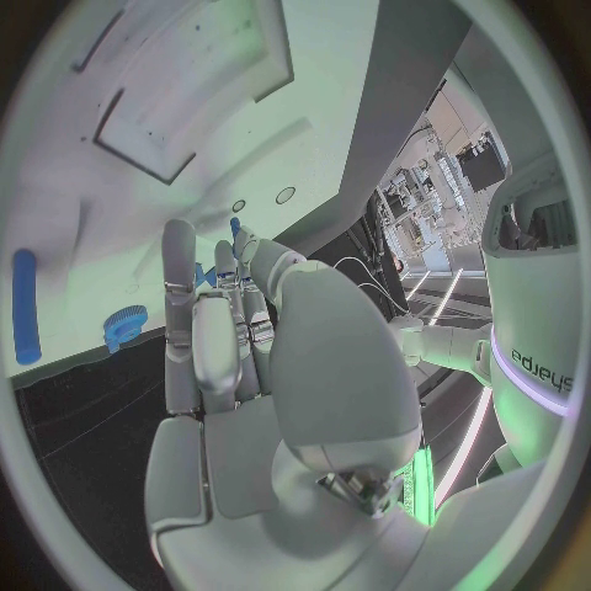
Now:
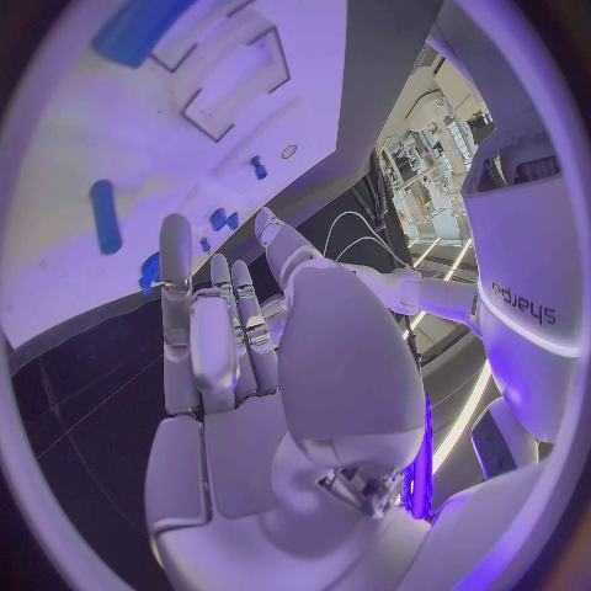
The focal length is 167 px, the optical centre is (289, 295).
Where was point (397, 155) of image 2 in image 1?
[388, 193]
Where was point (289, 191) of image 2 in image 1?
[283, 238]
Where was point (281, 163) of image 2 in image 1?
[274, 209]
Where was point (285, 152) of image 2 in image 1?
[280, 195]
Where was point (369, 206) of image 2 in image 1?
[366, 248]
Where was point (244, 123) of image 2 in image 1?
[219, 154]
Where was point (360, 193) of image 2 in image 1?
[357, 236]
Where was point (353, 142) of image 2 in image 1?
[357, 183]
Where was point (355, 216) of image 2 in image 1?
[354, 261]
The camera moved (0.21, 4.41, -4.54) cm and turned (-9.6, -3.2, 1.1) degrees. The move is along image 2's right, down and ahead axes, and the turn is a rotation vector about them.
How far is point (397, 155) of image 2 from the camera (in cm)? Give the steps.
Same point in image 1: (388, 193)
Lens distortion: too large to triangulate
Depth ≈ 230.7 cm
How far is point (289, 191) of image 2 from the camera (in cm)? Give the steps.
Same point in image 1: (283, 238)
Lens distortion: too large to triangulate
Depth ≈ 32.1 cm
